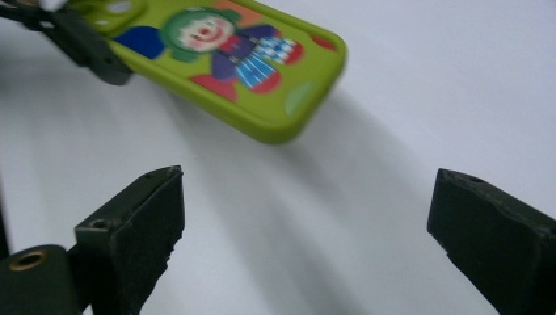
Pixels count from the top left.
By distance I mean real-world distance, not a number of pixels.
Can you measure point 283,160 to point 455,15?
222 mm
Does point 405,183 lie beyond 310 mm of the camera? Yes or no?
no
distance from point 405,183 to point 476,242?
117 mm
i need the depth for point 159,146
223 mm
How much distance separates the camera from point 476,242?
76 mm
